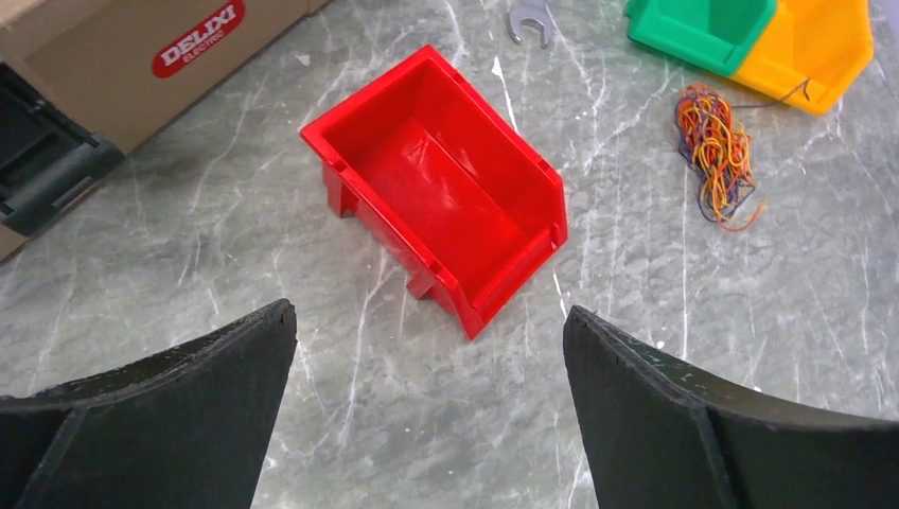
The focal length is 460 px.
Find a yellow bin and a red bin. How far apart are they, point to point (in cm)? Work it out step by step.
Yellow bin: at (813, 47), depth ~ 52.4 cm
Red bin: at (454, 193), depth ~ 39.2 cm
Gap in the image plane ~ 45.9 cm
Depth gap = 52.4 - 39.2 = 13.2 cm
Straight-line distance = sqrt(gap in the image plane**2 + depth gap**2) = sqrt(45.9**2 + 13.2**2) = 47.8 cm
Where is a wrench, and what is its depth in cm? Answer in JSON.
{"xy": [534, 20], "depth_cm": 46.2}
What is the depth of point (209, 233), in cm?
33.6
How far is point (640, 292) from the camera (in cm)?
41.4
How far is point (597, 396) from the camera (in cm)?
11.5
